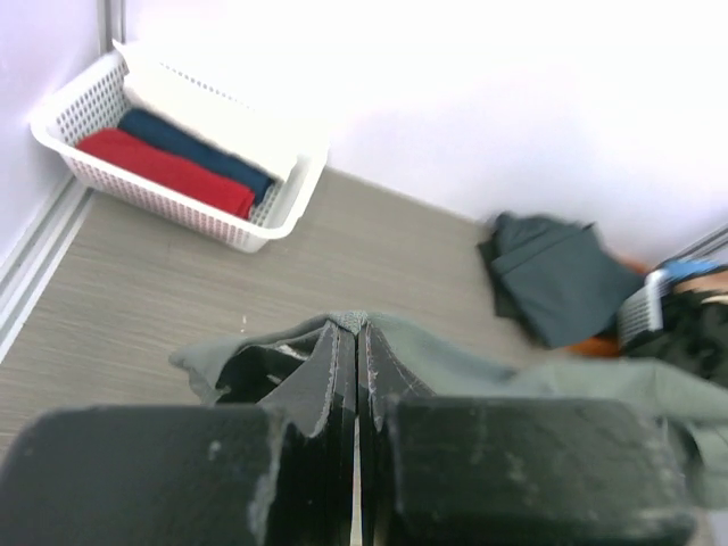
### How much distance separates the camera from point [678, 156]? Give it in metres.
Approximately 0.800 m

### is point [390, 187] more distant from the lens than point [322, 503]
Yep

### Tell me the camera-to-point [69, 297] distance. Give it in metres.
Approximately 0.549 m

